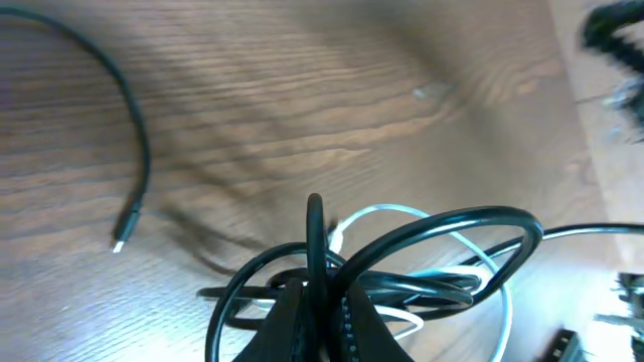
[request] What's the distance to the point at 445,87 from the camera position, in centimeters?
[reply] 43.5 cm
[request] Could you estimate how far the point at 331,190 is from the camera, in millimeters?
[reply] 308 mm
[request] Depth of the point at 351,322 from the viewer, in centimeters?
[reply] 6.9 cm
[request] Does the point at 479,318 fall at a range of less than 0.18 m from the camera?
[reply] no
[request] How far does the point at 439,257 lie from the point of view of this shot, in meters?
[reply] 0.383 m
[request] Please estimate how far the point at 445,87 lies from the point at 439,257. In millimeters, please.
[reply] 222 mm
